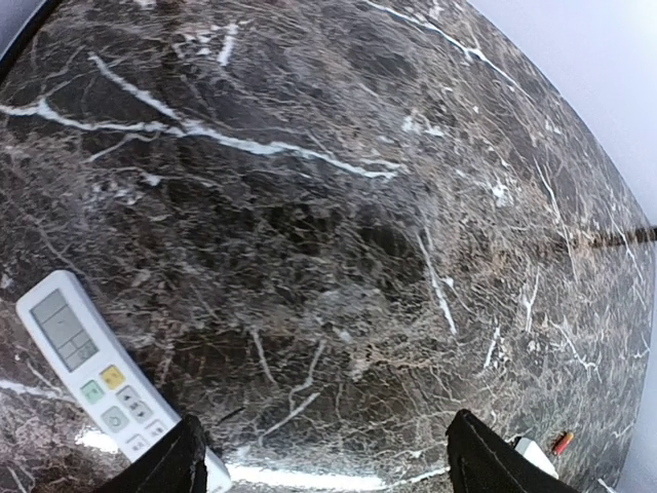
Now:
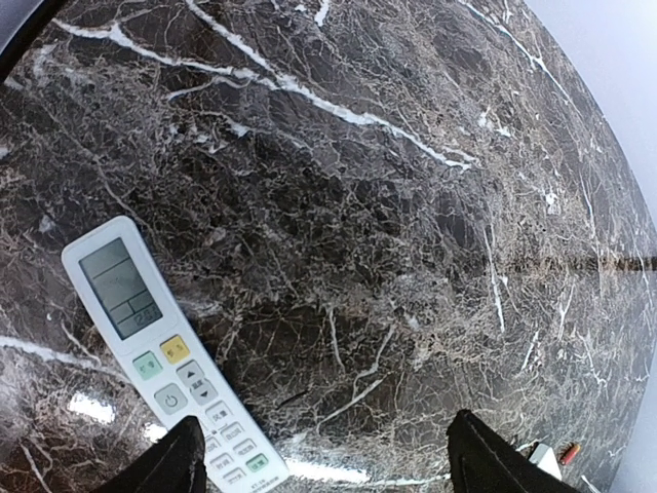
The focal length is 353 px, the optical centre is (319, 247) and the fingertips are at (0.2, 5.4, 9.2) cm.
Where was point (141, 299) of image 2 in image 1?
[81, 337]
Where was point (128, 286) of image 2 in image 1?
[70, 327]
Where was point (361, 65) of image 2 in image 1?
[267, 95]
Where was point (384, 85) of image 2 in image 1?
[292, 111]
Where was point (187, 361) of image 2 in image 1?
[123, 386]
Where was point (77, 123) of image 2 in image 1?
[20, 193]
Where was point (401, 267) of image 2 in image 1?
[324, 284]
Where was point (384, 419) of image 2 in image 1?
[328, 429]
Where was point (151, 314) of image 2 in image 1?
[90, 349]
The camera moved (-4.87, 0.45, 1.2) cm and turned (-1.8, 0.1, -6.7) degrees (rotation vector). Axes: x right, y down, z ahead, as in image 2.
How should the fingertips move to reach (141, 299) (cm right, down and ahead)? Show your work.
Same point in image 1: (81, 337)
Lens distortion: too large to triangulate
Depth by eye ≈ 13.0 cm
Right of the camera ≈ -7.3 cm
Down from the camera ≈ 2.1 cm
From the fingertips = (right, down, depth) - fingertips = (-7.3, 2.1, 13.0) - (0.2, 5.4, 9.2) = (-7.5, -3.3, 3.8) cm
Would the fingertips close on that exact spot? no
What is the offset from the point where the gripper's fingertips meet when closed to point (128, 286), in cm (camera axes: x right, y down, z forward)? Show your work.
Same point in image 1: (70, 327)
Lens distortion: too large to triangulate
Depth by eye ≈ 12.8 cm
Right of the camera ≈ -7.7 cm
Down from the camera ≈ 1.6 cm
From the fingertips = (right, down, depth) - fingertips = (-7.7, 1.6, 12.8) - (0.2, 5.4, 9.2) = (-7.9, -3.8, 3.6) cm
Would the fingertips close on that exact spot? no
